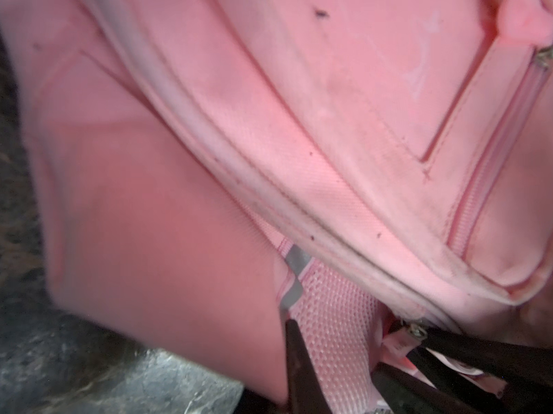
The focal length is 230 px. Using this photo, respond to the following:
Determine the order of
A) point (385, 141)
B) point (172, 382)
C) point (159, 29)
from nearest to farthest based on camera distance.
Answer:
point (159, 29) → point (385, 141) → point (172, 382)

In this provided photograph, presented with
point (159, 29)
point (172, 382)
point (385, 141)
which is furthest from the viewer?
point (172, 382)

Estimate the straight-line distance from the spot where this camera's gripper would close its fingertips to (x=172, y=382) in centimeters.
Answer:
5.6

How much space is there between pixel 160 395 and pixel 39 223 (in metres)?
0.083

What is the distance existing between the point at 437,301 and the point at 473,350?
35 millimetres

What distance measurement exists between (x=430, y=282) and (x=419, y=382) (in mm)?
52

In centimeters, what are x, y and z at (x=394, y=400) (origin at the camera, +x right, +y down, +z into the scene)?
(5.6, 8.6, 11.3)

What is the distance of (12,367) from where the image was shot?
0.081 meters

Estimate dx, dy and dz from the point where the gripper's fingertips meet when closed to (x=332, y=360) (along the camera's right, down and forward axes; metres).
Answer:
(0.025, 0.016, 0.010)

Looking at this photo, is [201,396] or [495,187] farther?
[201,396]

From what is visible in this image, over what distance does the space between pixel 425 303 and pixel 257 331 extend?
6.9cm

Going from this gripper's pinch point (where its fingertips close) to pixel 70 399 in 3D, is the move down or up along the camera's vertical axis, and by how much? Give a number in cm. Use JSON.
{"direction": "down", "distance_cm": 1.9}

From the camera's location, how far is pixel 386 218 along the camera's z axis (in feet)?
0.237

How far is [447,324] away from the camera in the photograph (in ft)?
0.351

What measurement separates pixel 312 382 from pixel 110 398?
87 millimetres

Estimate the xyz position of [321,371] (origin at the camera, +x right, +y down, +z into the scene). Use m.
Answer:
(0.019, 0.065, 0.101)

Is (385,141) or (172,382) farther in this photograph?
(172,382)

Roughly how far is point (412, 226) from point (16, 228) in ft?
0.424

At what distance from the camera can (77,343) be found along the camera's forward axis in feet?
0.293

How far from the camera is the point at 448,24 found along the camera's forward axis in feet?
0.263

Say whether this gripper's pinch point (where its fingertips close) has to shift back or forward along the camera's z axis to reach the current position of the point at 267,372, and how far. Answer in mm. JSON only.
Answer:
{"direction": "back", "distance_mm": 27}

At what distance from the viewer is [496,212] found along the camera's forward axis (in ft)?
0.278

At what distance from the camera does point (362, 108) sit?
67 millimetres

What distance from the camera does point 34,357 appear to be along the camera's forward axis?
8.4 centimetres

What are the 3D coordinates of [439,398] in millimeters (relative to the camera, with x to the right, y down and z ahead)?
(68, 74, 98)

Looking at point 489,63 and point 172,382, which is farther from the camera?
point 172,382

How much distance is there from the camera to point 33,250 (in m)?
0.081
